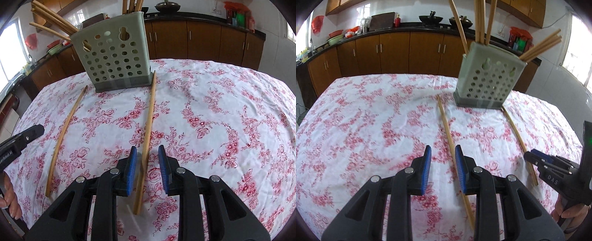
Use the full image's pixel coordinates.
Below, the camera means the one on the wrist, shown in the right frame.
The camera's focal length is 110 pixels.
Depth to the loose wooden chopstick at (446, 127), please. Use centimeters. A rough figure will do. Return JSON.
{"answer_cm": 20}
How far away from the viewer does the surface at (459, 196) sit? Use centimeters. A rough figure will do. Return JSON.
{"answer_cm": 13}
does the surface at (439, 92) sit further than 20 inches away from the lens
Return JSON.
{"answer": false}
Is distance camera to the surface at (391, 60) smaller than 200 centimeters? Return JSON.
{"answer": true}
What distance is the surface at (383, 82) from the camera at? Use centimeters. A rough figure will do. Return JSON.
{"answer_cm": 28}
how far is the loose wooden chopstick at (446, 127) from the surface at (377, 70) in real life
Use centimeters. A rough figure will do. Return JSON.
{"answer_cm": 149}
